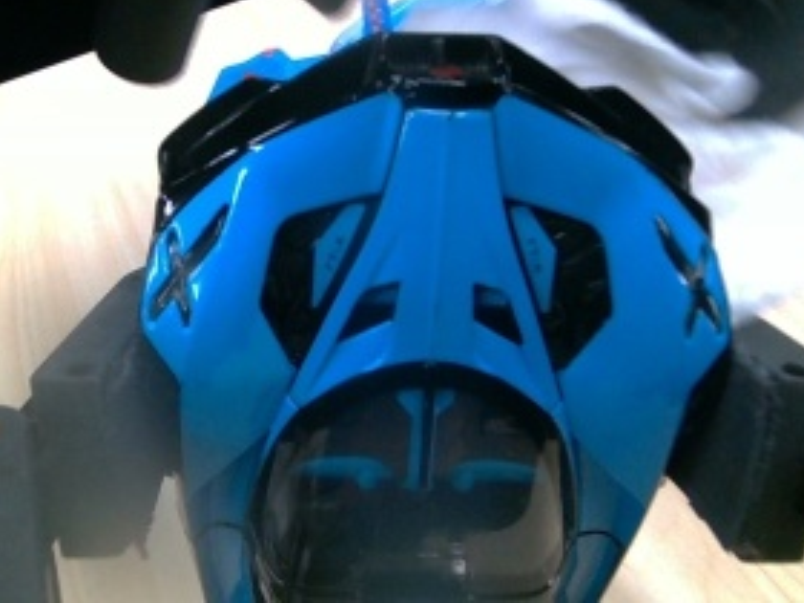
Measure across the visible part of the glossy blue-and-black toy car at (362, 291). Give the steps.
Physical size: about 6.6 cm
Opposite edges: (145, 291), (725, 291)
Size in the image = 725 - 145 = 580 px
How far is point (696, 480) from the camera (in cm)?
7.9
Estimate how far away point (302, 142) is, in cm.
6.4
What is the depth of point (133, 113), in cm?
40.8
